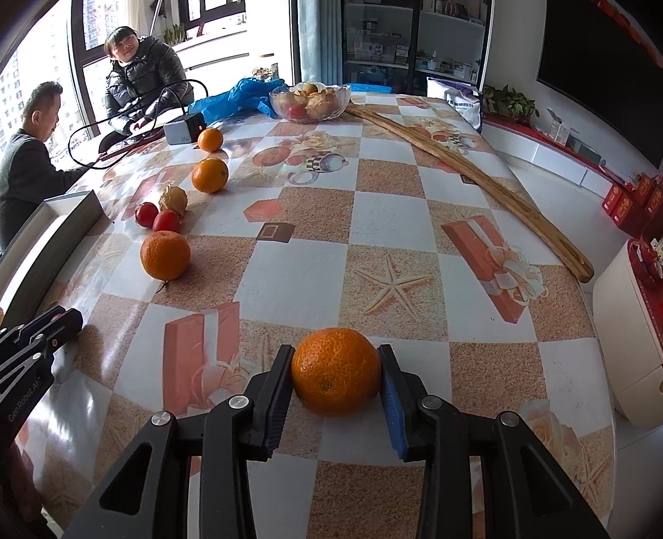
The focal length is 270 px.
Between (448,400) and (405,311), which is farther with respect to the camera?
(405,311)

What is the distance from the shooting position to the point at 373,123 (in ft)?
1.119

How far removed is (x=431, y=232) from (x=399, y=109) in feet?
1.119

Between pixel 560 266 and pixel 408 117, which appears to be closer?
pixel 560 266

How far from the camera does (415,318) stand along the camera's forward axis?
13.9 cm

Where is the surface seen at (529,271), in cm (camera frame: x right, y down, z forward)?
(14.6, -0.1, 15.7)

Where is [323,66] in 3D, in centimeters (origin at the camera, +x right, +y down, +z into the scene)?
(-4.9, -113.4, 116.1)

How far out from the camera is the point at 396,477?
0.086 metres

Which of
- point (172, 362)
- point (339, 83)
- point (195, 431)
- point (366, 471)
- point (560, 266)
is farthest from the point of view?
point (339, 83)

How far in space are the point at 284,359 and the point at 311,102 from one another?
0.340 meters

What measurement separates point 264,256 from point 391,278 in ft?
0.269

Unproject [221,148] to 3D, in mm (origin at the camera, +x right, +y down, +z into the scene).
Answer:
(-142, -158, 297)

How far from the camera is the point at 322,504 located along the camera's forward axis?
0.079m

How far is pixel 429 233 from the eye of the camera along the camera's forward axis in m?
0.183

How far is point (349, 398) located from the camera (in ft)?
0.283

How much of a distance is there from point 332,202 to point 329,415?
0.160m

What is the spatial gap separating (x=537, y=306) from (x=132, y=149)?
623mm

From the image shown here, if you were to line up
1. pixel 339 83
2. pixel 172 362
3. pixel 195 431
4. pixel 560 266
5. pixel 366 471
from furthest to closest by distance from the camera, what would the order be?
pixel 339 83, pixel 560 266, pixel 172 362, pixel 366 471, pixel 195 431

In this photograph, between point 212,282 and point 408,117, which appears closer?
point 212,282

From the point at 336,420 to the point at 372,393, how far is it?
2.9 cm

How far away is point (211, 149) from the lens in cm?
28.6

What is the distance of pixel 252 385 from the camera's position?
8.7cm

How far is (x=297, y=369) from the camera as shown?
0.093 m
